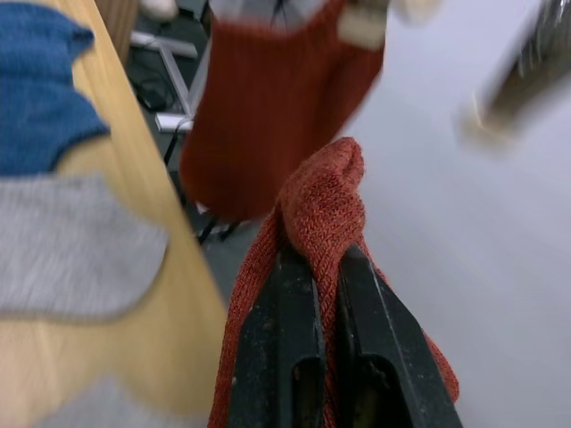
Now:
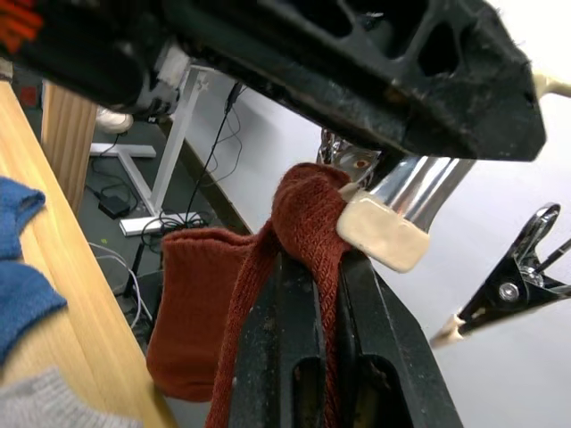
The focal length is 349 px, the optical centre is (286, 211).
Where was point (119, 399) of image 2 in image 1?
[150, 215]
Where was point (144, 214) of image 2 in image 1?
[179, 112]
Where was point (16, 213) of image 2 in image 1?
[68, 45]
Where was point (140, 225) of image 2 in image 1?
[174, 122]
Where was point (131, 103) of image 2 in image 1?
out of view
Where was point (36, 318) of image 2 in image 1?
[83, 136]
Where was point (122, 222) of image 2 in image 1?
[158, 116]
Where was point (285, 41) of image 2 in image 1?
moved
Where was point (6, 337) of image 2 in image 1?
[58, 143]
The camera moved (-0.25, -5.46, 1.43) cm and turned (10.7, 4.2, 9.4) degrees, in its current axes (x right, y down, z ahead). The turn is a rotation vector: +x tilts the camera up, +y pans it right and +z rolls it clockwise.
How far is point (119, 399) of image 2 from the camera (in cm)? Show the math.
Same point in image 1: (150, 215)
Lens distortion: small
Without the rotation = (150, 215) rotated by (-10.7, -4.2, -9.4) degrees = (124, 308)
Parallax in y = 308 - 399 = -91 px
Pixels from centre = 308 - 211 = 97 px
Depth = (focal length * move down - pixels from centre * move ahead) / parallax = (349 * (-5.46) - 97 * 1.43) / (-91) = (-1905.54 - 138.71) / (-91) = -2044.25 / (-91) = 22.5 cm
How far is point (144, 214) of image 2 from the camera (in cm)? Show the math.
Same point in image 1: (179, 112)
Lens distortion: small
Without the rotation = (179, 112) rotated by (-10.7, -4.2, -9.4) degrees = (145, 198)
Parallax in y = 198 - 214 = -16 px
Pixels from centre = 198 - 211 = -13 px
Depth = (focal length * move down - pixels from centre * move ahead) / parallax = (349 * (-5.46) - (-13) * 1.43) / (-16) = (-1905.54 - (-18.59)) / (-16) = -1886.95 / (-16) = 117.9 cm
